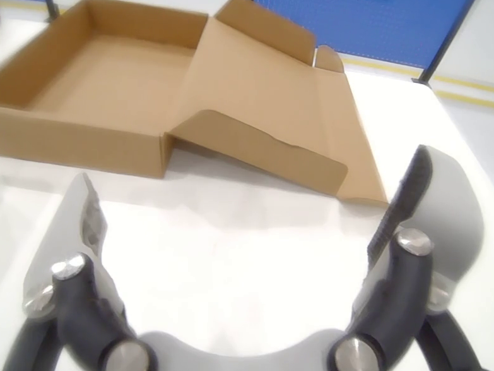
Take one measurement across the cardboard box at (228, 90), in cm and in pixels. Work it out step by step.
True size: about 49.1 cm
Edge pixels: (7, 64), (355, 105)
Size in pixels = sqrt((355 - 7)^2 + (105 - 64)^2) = 350 px
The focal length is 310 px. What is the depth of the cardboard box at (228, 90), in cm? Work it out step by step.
Depth = focal length * true size / size in pixels = 310 * 49.1 / 350 = 43.5 cm
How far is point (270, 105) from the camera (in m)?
0.408
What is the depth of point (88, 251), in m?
0.087
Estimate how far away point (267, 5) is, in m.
2.178
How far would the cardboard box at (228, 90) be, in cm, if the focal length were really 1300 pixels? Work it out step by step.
Depth = focal length * true size / size in pixels = 1300 * 49.1 / 350 = 182.4 cm
